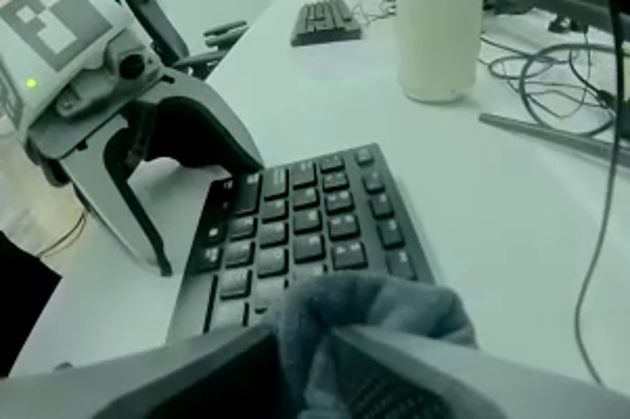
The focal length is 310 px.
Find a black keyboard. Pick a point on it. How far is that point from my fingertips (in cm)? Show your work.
Where the fingertips would meet: pixel (281, 318), depth ≈ 10.7 cm
Black keyboard: pixel (281, 227), depth ≈ 17.6 cm
Forward = object depth − fingertip depth = 17.6 − 10.7 = 6.9 cm
Right of the fingertips ≈ -0.4 cm
Down from the fingertips ≈ -2.1 cm
Total distance = √(forward² + right² + down²) = √(6.9² + (-0.4)² + (-2.1)²) = 7.2 cm
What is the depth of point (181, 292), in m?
0.158
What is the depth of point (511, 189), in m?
0.199
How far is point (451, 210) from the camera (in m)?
0.196
